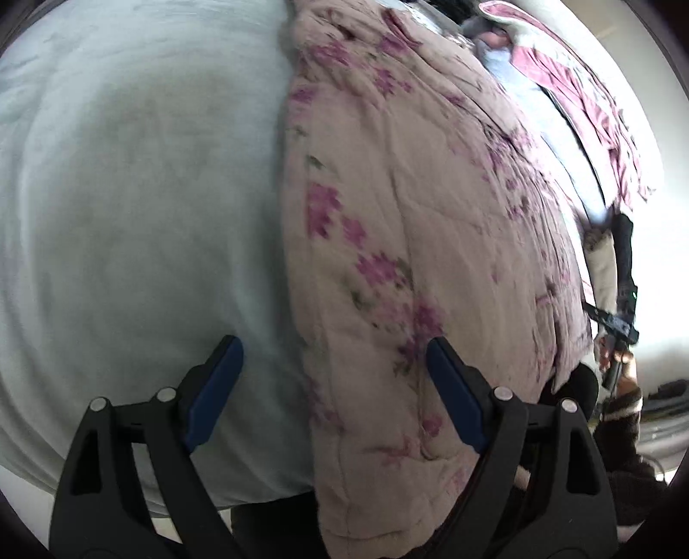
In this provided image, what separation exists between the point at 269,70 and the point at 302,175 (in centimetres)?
12.3

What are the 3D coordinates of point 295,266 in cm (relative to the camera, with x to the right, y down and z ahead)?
(-1.8, -0.4, 11.7)

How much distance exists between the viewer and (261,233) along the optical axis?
0.128m

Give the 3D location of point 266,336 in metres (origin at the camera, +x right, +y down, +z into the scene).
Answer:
(-0.032, 0.029, 0.117)

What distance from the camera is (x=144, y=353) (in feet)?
0.297

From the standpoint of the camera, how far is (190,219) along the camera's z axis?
0.373 ft

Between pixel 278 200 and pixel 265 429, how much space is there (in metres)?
0.116

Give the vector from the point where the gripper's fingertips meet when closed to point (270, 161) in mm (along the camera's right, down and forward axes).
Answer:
(-38, -100, 10)

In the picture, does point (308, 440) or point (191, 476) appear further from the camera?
point (308, 440)

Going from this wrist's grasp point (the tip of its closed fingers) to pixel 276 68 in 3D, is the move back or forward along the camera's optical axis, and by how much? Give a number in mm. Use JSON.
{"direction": "forward", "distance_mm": 33}

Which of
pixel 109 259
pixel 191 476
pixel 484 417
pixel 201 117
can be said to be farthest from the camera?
pixel 201 117

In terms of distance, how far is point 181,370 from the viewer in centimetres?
9.6

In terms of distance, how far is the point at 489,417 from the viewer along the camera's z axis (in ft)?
0.208

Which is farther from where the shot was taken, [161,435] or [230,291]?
[230,291]

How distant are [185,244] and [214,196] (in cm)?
2.9

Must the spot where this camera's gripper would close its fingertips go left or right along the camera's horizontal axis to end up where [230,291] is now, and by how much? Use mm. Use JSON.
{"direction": "left", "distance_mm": 48}

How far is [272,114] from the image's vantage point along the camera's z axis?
0.492ft

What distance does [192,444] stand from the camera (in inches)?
2.15

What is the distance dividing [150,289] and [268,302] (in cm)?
5.7

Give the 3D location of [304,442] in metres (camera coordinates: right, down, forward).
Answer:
(-0.016, 0.083, 0.111)

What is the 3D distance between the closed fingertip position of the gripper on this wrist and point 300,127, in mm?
121

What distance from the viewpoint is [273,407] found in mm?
110

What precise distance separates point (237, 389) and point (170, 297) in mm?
51

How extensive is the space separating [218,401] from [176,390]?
0.017 m

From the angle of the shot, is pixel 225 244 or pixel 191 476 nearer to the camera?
pixel 191 476

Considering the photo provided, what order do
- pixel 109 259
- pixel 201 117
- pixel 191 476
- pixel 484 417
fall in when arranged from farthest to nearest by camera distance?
1. pixel 201 117
2. pixel 109 259
3. pixel 484 417
4. pixel 191 476

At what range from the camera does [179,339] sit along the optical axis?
0.327ft
